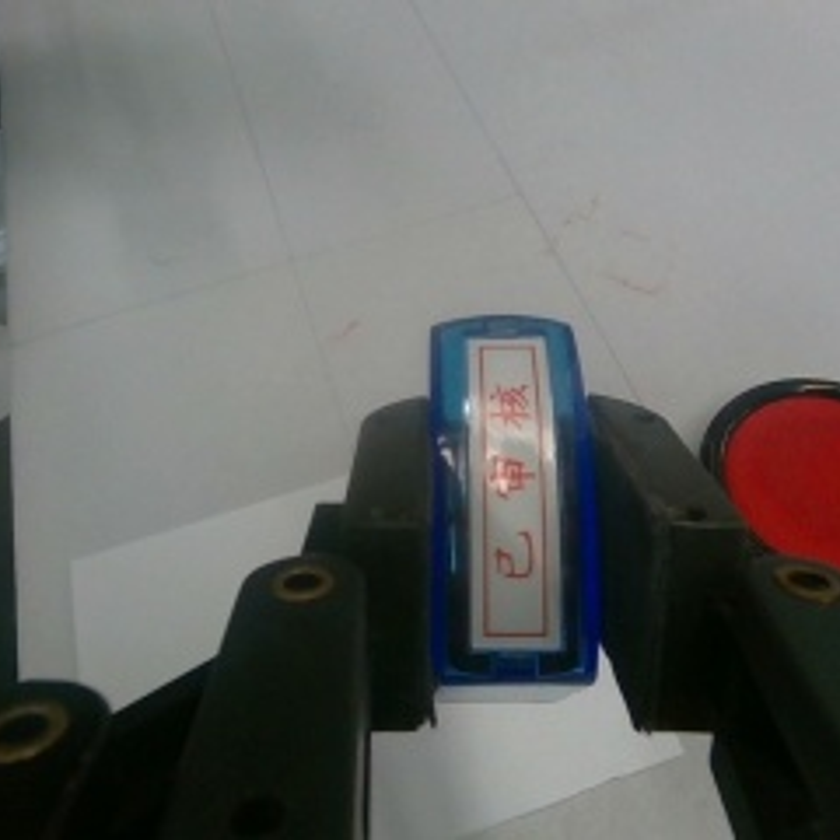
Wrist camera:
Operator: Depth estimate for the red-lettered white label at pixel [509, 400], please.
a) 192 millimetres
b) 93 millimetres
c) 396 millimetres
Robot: b
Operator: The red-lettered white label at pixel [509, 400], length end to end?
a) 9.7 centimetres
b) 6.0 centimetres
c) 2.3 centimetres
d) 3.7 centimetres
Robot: d
